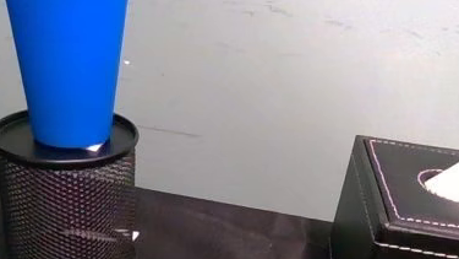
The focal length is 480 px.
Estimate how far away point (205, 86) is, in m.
0.657
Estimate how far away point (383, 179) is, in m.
0.274
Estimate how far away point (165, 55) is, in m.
0.650
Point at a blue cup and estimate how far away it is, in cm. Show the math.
Position in the image: (69, 22)
Edge pixels: (18, 63), (119, 63)
Size in pixels = 119 - 18 = 101 px
Actual size ≈ 5.1 cm
Distance = focal length * actual size / size in pixels = 480 * 5.1 / 101 = 24.2 cm
